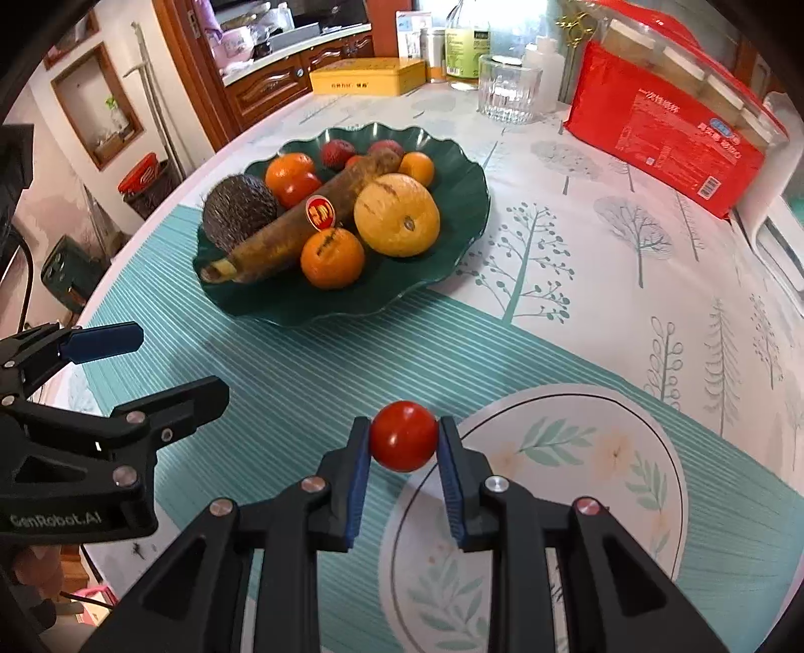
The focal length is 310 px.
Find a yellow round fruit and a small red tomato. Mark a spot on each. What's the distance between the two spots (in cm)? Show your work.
Yellow round fruit: pixel (397, 215), depth ≈ 16.5 cm
Small red tomato: pixel (403, 435), depth ≈ 10.9 cm
Difference in the image plane ≈ 10.8 cm
Depth difference = 16.5 − 10.9 = 5.6 cm
Distance = √(difference in the image plane² + depth difference²) = √(10.8² + 5.6²) = 12.2 cm
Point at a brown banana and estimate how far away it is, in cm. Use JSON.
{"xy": [301, 221], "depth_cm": 18.1}
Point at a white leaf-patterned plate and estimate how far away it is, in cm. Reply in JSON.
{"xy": [627, 452], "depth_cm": 14.2}
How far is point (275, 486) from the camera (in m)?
0.150
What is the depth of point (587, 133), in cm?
27.1
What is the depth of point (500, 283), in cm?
19.6
